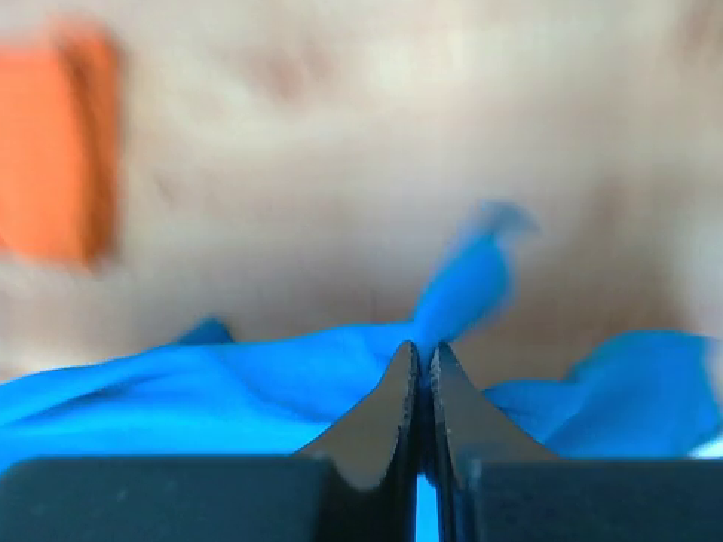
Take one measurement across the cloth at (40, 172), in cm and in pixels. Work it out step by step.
Physical span ≈ 22.2 cm
Edges: (40, 43), (40, 260)
Apparent span = 260 - 43 = 217 px
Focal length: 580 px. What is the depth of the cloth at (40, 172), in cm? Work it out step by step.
Depth = focal length × physical span / apparent span = 580 × 22.2 / 217 = 59.3 cm
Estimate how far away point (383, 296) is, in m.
0.451
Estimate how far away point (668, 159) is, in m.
0.360
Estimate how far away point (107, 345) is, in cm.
58.6
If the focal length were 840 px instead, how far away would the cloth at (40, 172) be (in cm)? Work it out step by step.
Depth = focal length × physical span / apparent span = 840 × 22.2 / 217 = 85.9 cm
